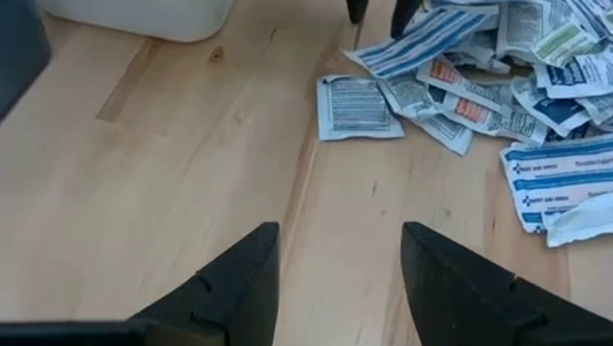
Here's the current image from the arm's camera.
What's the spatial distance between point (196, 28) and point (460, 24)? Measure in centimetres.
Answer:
Roughly 16.2 cm.
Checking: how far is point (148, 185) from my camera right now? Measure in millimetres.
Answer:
Roughly 212 mm.
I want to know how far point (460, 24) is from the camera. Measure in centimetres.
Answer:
Roughly 26.9 cm.
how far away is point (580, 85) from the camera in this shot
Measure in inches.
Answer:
Roughly 9.6 in.
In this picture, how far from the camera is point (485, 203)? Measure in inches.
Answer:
Roughly 8.9 in.
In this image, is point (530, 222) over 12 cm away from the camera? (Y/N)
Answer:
Y.
